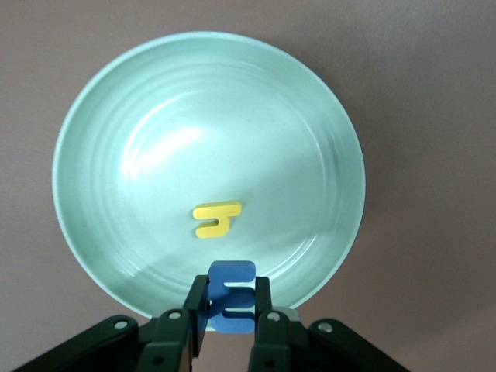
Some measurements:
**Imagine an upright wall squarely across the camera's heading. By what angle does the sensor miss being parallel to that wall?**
Around 75°

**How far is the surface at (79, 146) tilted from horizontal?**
Around 41°

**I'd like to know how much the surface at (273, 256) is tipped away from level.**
Around 6°

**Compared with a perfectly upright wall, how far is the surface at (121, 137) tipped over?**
Around 73°

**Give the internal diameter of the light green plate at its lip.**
Around 18.8 centimeters

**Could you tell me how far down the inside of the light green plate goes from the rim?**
Around 2.1 centimeters

